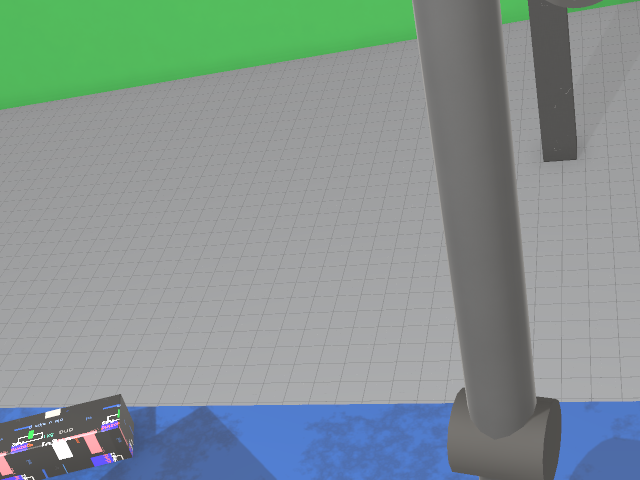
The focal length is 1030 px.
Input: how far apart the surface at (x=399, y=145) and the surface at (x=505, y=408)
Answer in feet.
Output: 7.2 ft
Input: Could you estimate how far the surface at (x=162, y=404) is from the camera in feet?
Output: 7.1 ft
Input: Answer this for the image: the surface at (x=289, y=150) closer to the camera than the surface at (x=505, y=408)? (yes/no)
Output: No
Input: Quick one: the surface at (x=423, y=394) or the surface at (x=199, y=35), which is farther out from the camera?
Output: The surface at (x=199, y=35)
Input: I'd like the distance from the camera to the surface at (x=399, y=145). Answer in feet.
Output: 9.2 ft
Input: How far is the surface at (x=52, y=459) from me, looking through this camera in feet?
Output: 3.0 ft
